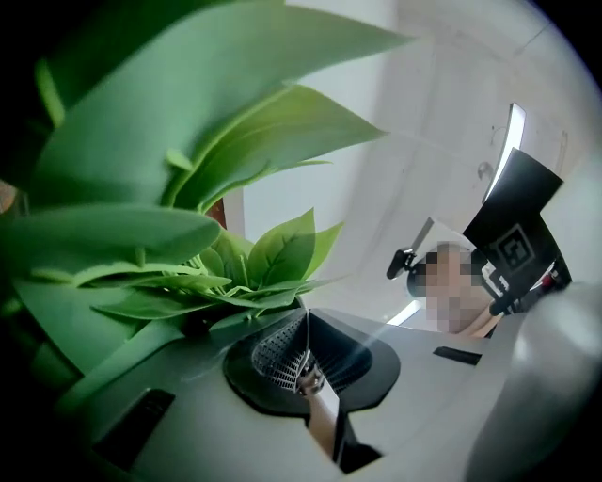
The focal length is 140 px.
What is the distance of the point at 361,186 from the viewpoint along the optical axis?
5.617 ft

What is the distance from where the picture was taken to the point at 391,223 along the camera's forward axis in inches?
68.31

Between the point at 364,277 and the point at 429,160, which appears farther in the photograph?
the point at 364,277

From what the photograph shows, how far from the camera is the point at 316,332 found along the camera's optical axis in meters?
0.09

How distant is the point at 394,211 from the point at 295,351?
200.0cm

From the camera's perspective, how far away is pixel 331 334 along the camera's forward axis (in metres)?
0.08

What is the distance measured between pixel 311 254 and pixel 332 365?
8.0 centimetres

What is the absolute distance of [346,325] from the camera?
0.249 ft

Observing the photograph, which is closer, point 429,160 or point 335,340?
point 335,340

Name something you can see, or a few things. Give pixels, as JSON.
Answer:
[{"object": "leaves", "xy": [189, 236]}]

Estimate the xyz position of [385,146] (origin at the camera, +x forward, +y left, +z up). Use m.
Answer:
(1.360, -0.926, 1.095)

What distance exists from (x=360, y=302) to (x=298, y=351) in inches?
97.59

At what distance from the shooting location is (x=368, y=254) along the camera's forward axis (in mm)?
2070

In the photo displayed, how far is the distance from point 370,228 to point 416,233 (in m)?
0.64

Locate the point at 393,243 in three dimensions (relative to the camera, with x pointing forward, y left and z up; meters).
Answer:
(1.826, -1.239, -0.043)

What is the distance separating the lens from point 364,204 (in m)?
1.79

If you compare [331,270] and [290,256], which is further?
[331,270]

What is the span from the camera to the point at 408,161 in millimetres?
1313
